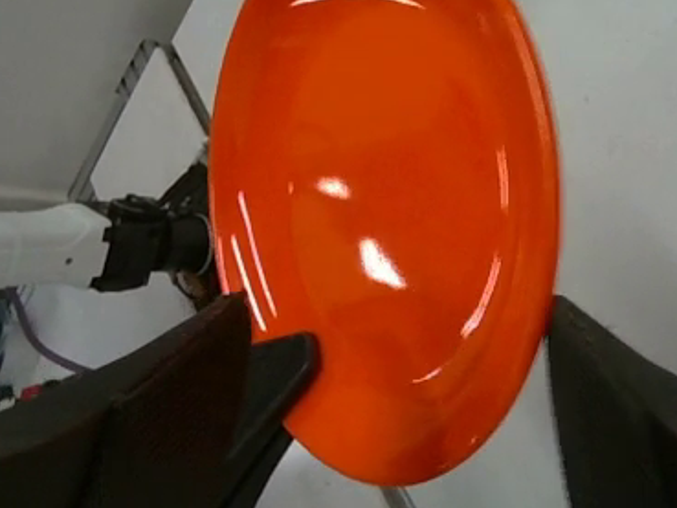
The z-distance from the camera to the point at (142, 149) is 926 millimetres.
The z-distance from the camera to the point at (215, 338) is 126 millimetres.
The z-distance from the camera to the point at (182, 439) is 111 millimetres.
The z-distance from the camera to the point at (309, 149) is 223 millimetres.
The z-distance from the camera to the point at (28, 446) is 76 millimetres.
